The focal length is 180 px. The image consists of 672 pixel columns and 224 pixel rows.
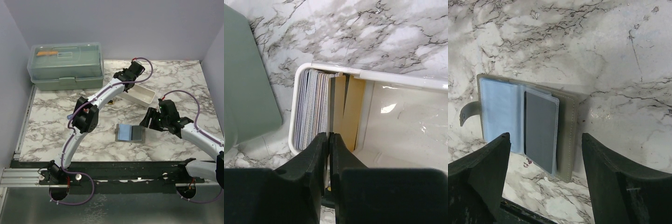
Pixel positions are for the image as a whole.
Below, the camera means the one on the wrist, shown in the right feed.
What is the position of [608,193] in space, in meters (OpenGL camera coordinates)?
(0.020, -0.034, -0.077)

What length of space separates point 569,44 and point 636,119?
0.097 m

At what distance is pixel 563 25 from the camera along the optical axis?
17.9 cm

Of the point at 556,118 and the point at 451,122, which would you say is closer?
the point at 556,118

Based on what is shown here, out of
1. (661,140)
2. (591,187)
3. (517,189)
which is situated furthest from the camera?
(517,189)

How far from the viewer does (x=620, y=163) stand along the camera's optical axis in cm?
8.5

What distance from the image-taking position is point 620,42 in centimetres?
16.0

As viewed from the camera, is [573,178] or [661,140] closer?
[661,140]

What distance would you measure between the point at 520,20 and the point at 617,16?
104mm

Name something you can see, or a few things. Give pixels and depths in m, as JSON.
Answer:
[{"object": "light blue card", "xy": [497, 112], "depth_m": 0.241}]

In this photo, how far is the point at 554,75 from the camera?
0.652ft

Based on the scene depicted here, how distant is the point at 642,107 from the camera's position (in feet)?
0.547

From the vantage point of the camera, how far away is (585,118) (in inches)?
7.72

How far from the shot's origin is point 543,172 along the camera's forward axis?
24.9 centimetres

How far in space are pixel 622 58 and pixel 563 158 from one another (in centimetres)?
11.8

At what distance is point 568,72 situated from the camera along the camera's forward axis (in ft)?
0.624

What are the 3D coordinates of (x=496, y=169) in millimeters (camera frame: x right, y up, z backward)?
(-39, -35, -110)

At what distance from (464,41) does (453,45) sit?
0.028 m
